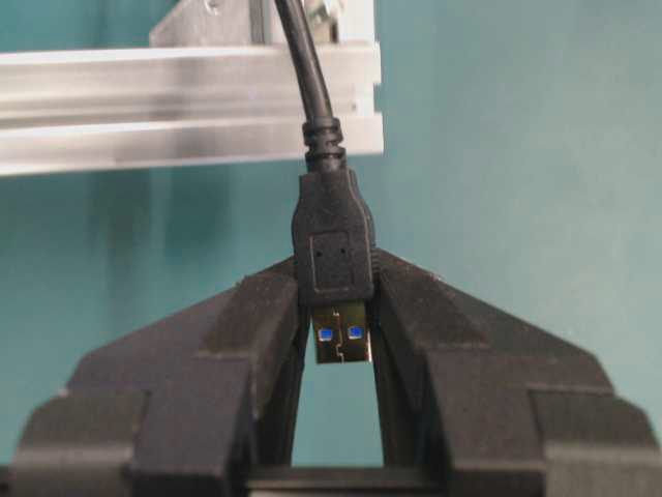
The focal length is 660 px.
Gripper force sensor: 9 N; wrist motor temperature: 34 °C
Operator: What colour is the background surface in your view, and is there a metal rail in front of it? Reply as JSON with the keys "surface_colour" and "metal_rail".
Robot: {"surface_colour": "teal", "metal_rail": true}
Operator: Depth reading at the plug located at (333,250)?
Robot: 11.6 centimetres
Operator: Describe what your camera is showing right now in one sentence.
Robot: My black gripper fingers are holding a black USB cable by its connector, with a silver metal rail and a teal surface behind it.
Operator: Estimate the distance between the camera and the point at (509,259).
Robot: 22.4 centimetres
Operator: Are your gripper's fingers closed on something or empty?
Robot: Closed on something
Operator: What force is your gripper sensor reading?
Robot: 9 N
